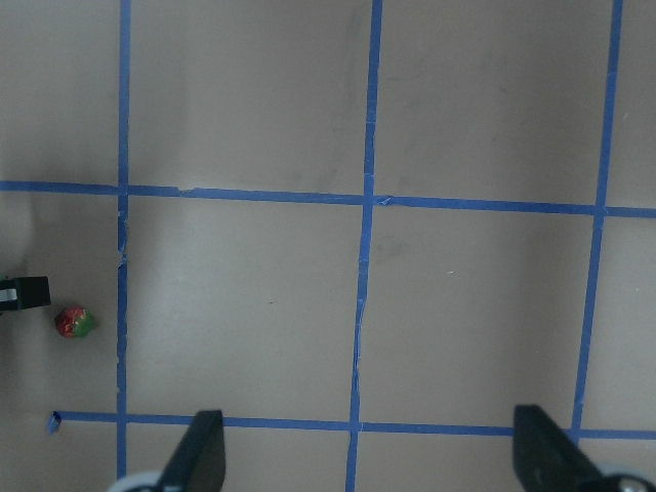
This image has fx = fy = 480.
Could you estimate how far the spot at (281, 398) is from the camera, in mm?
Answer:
497
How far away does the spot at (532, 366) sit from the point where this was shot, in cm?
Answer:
49.7
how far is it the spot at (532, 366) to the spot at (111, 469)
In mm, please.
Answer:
457
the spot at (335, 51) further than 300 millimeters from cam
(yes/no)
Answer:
Yes
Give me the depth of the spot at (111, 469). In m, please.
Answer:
0.502
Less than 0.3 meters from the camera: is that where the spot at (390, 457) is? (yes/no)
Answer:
No
